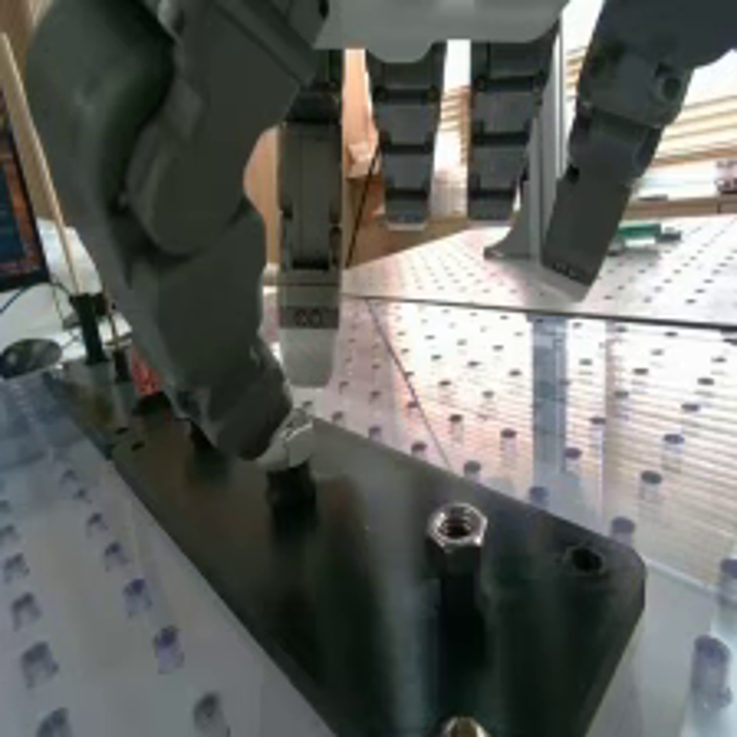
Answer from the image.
the larger nut seen at (455, 534) physical width	1 cm
